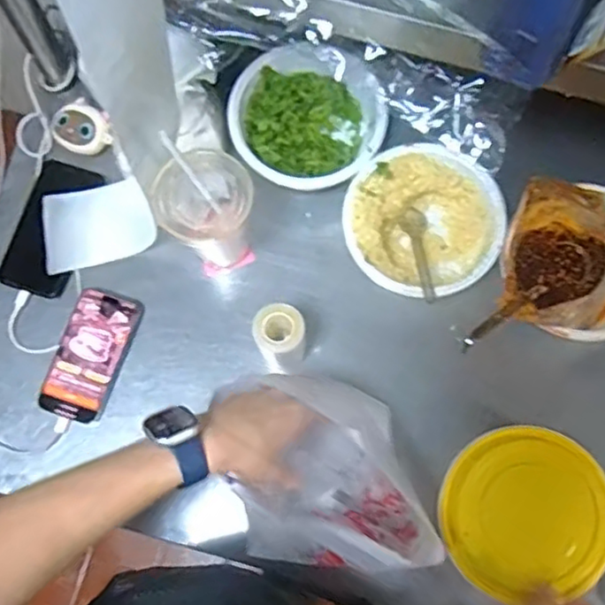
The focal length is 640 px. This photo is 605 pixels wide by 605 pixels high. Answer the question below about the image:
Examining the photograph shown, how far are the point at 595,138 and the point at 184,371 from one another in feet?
1.920

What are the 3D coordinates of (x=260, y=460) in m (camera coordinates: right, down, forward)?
(-0.034, 0.128, 0.506)

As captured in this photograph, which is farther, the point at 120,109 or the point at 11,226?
the point at 11,226

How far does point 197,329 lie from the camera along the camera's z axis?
726 millimetres

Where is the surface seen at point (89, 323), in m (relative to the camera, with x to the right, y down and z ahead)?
(-0.232, 0.026, 0.712)

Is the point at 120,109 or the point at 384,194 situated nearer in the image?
the point at 120,109

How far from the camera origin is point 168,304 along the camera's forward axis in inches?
28.81

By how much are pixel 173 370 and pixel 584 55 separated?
0.493 m

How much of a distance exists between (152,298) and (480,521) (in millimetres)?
427

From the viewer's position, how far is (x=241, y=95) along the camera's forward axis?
2.456 feet

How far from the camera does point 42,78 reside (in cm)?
81.1

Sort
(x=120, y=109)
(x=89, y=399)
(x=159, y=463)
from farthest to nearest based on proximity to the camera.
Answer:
(x=89, y=399) → (x=120, y=109) → (x=159, y=463)

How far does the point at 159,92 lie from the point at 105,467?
0.341 meters

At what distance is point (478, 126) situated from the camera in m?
0.536

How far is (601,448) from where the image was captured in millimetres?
689

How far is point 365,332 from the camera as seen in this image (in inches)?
28.90

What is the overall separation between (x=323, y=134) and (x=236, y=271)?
7.53 inches

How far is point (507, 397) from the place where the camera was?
73.0 cm

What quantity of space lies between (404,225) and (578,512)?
13.79 inches

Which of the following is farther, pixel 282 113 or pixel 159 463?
pixel 282 113

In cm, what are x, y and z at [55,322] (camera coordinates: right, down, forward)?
(-27.8, 2.6, 73.7)

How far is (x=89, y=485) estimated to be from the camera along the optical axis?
17.22 inches

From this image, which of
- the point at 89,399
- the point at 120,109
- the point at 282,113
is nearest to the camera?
the point at 120,109
